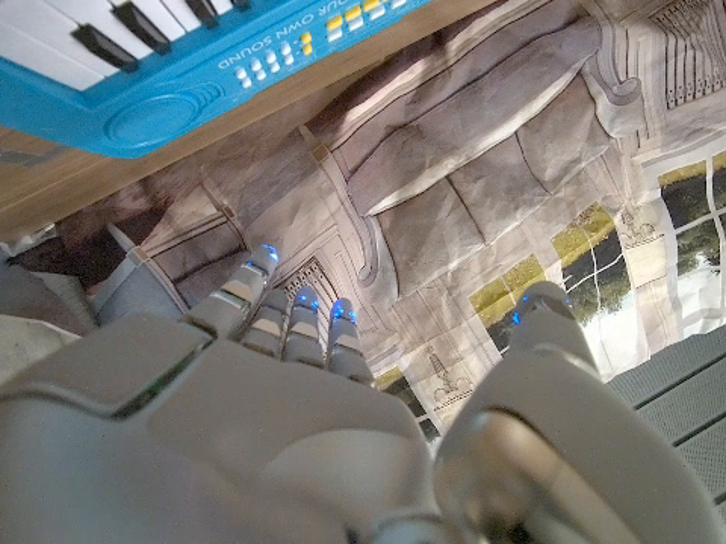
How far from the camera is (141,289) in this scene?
1.776 feet

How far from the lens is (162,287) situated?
22.12 inches

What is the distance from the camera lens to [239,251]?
574mm

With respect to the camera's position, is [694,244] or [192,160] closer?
[192,160]

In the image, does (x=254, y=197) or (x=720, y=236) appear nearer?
(x=254, y=197)

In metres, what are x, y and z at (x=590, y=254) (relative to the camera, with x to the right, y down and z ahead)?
(0.455, -0.031, 0.715)

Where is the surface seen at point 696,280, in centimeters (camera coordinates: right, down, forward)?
(77.5, 2.0, 84.4)

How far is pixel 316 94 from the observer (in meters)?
0.56

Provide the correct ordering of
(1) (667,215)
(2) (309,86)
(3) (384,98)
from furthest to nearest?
1. (1) (667,215)
2. (3) (384,98)
3. (2) (309,86)

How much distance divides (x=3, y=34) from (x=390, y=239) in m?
0.60

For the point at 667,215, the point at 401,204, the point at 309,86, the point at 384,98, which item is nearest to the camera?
the point at 309,86

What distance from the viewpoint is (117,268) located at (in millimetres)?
532

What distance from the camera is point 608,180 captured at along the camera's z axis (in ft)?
2.49

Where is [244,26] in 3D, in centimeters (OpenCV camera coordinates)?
(-6.2, -11.8, 17.6)

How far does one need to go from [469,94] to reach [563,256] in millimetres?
343

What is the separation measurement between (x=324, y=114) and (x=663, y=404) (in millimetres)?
1855

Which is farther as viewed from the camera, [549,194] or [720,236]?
[720,236]

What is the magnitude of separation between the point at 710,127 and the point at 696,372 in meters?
1.38

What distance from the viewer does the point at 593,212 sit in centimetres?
72.1

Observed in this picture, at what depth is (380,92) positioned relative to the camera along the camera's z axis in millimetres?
596

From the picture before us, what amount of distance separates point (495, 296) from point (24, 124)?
680 millimetres

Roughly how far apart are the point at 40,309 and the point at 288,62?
0.50m

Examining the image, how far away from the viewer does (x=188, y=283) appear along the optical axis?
584 millimetres
